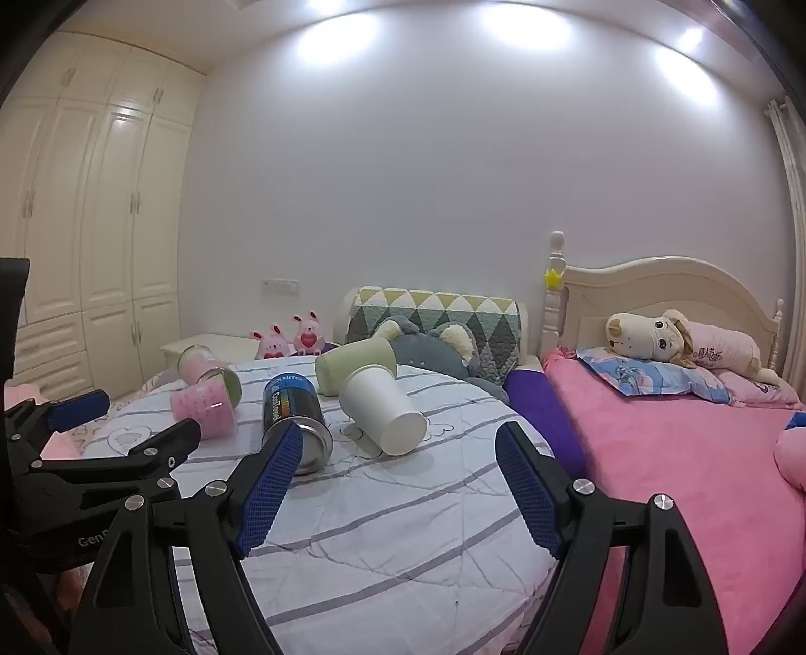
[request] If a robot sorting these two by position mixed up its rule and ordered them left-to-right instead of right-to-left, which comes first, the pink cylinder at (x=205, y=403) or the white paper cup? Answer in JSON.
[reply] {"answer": "the pink cylinder"}
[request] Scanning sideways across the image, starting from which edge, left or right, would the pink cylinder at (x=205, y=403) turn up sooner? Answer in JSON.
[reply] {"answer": "left"}
